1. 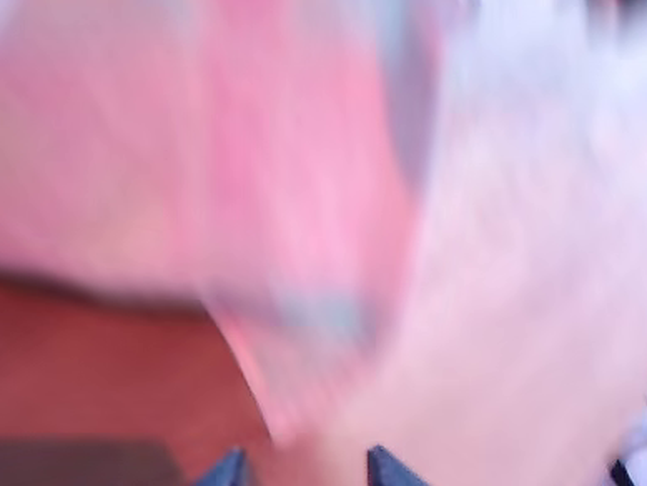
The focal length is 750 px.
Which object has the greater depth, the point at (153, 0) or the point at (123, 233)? the point at (153, 0)
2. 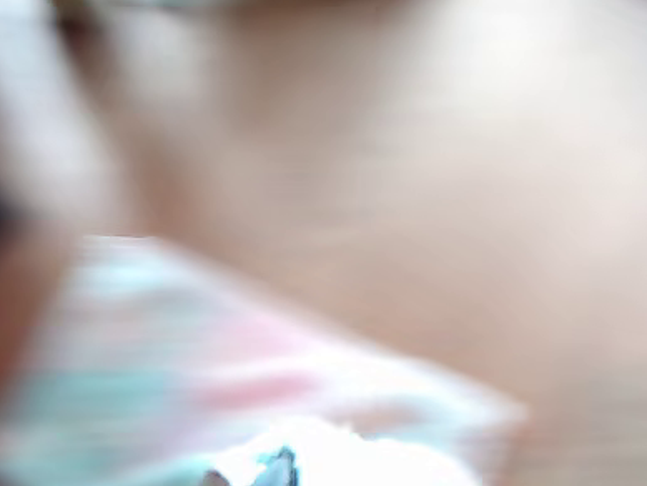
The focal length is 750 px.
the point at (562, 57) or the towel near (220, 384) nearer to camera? the towel near (220, 384)
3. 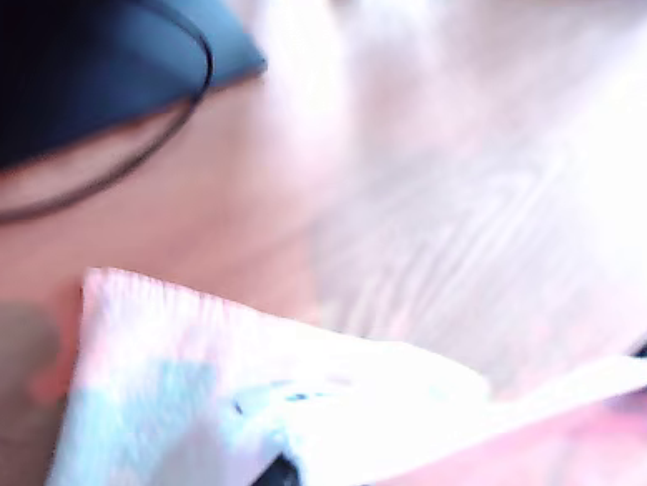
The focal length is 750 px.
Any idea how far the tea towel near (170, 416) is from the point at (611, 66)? approximately 41.8 cm
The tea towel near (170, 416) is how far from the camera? approximately 35.4 cm
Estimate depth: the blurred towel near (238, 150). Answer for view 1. approximately 31.6 cm
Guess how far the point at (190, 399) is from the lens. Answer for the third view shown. approximately 36.1 cm
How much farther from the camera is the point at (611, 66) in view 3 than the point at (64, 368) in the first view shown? 32.3 cm
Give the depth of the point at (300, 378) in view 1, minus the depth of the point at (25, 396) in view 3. -6.6 cm
